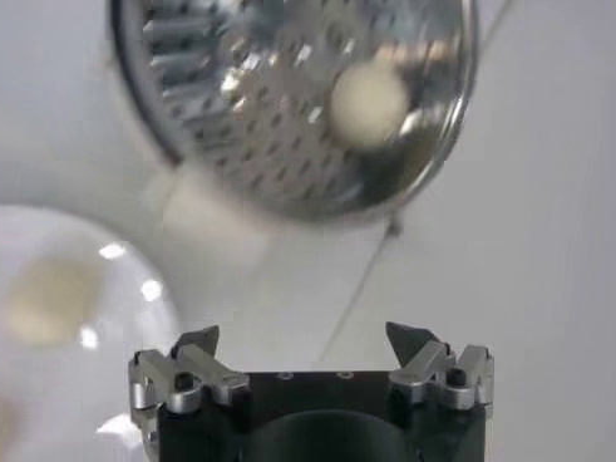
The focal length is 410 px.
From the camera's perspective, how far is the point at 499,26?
27.71 inches

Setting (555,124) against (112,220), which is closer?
(112,220)

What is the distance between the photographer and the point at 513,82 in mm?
652

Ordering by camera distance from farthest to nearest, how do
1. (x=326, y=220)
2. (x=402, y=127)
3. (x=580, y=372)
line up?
(x=580, y=372), (x=402, y=127), (x=326, y=220)

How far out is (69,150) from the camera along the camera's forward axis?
396 millimetres

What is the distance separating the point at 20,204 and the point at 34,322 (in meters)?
0.12

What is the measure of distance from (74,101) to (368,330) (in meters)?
0.48

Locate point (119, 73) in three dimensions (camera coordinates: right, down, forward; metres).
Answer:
(-0.131, -0.109, 0.280)

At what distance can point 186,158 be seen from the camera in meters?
0.27

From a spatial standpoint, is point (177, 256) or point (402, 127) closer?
point (402, 127)

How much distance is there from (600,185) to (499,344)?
0.31 metres

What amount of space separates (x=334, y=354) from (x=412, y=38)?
0.42 metres

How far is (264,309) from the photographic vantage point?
0.53 m

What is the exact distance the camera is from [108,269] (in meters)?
0.41

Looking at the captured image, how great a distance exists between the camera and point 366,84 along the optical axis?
0.38m

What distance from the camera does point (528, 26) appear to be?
2.211 feet

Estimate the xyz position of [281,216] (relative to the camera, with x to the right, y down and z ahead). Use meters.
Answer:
(-0.020, -0.010, 0.299)

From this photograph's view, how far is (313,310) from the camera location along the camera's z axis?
571mm

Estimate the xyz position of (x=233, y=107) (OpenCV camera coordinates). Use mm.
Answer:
(-60, -100, 333)

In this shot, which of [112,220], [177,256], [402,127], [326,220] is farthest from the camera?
[177,256]

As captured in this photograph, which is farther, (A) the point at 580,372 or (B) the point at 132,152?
(A) the point at 580,372

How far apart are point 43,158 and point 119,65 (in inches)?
6.79

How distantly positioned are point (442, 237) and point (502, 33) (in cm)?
35.9
